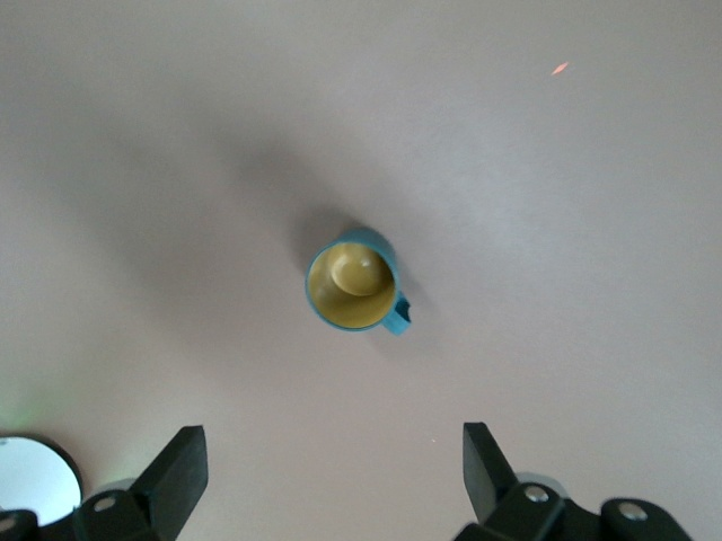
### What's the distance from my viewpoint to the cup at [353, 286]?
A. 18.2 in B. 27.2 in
A

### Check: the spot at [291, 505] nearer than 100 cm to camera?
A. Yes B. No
A

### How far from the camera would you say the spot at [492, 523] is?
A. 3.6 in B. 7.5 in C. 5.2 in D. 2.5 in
A

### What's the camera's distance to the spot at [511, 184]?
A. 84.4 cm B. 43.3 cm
B

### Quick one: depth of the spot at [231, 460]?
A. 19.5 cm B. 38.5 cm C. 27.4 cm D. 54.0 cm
D

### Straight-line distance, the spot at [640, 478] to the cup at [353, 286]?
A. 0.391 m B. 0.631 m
A

